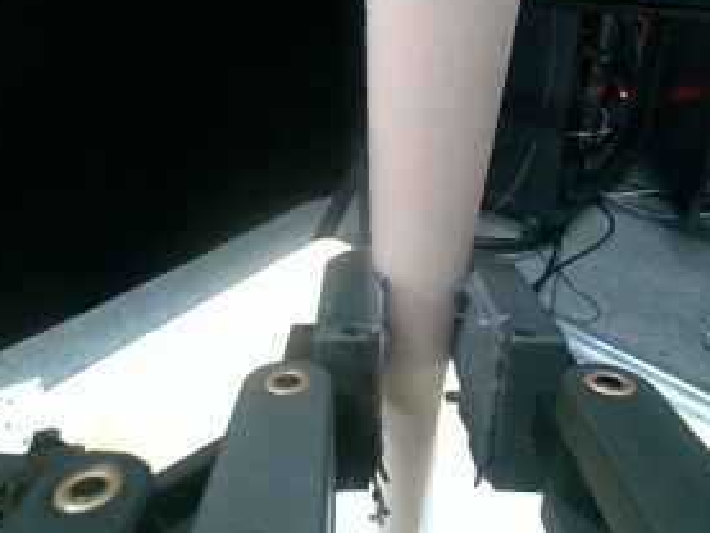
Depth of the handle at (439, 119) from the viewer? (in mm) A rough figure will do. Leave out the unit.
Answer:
74
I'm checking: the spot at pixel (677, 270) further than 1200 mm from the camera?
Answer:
yes
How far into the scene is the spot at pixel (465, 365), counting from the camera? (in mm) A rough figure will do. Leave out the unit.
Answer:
91
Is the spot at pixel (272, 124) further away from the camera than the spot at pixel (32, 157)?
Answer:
yes
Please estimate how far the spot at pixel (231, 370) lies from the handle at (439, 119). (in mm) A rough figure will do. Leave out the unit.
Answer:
495
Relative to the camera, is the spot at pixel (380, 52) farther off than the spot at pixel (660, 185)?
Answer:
no
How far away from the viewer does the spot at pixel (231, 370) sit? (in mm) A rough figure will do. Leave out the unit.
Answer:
537
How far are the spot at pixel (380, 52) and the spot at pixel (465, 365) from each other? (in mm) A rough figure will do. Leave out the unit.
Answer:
50
